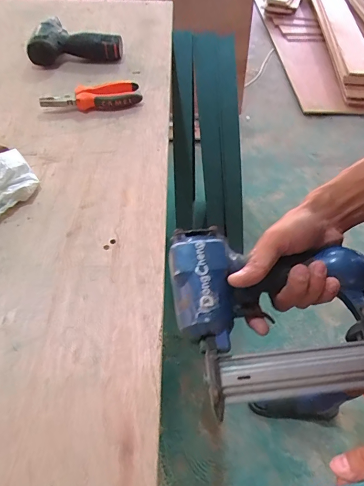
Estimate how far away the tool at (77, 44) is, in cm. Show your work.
Edges: (26, 45), (122, 39)
Actual size parallel to the image plane ≈ 21.2 cm
Apparent size = sqrt((122 - 26)^2 + (45 - 39)^2) = 96 px
Focal length ≈ 350 px
Depth = focal length * actual size / apparent size = 350 * 21.2 / 96 = 77.3 cm
